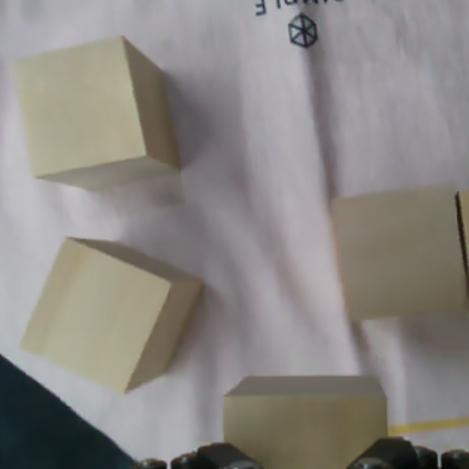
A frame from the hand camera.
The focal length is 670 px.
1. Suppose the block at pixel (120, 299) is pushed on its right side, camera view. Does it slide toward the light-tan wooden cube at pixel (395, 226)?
no
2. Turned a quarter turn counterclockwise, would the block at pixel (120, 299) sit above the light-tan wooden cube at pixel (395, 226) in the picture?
no
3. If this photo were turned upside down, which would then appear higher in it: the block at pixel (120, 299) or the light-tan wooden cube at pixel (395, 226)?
the block
